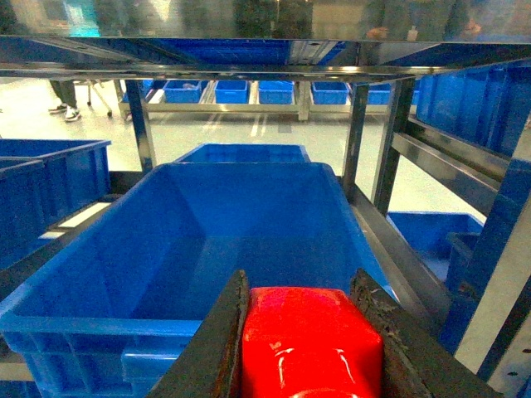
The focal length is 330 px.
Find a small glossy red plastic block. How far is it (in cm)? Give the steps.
Position in the image: (312, 347)
Endpoints: (243, 342), (382, 342)
Apparent span = 382 - 243 = 139 px
Physical span ≈ 3.1 cm
Depth = focal length × physical span / apparent span = 330 × 3.1 / 139 = 7.4 cm
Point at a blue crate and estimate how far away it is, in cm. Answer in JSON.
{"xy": [170, 253], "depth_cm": 63.8}
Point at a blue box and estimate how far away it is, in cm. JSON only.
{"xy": [207, 152], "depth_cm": 105.2}
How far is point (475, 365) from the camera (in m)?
0.403
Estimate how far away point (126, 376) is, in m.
0.258
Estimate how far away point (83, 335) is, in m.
0.259
